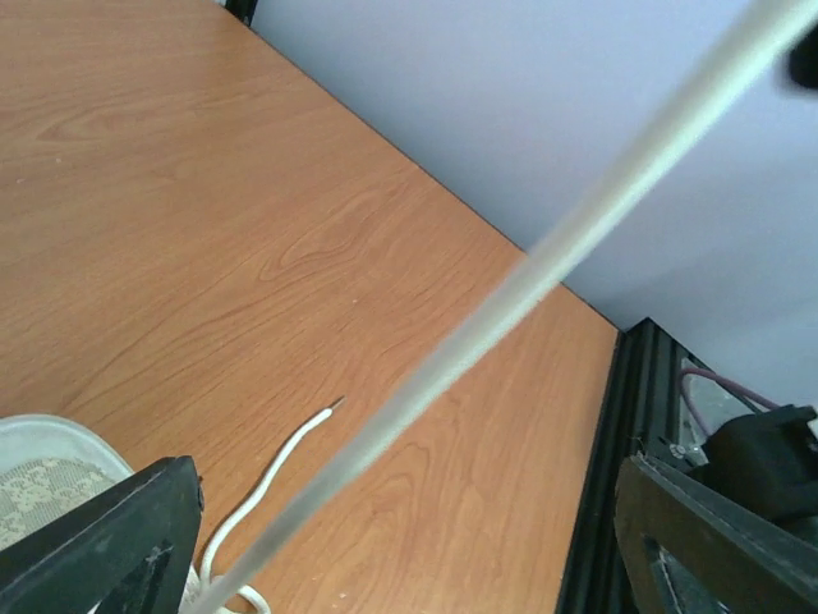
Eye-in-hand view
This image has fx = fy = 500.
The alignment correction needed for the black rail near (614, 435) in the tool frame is 20.2 cm right and 24.4 cm down.
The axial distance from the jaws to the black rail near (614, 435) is 31.9 cm.
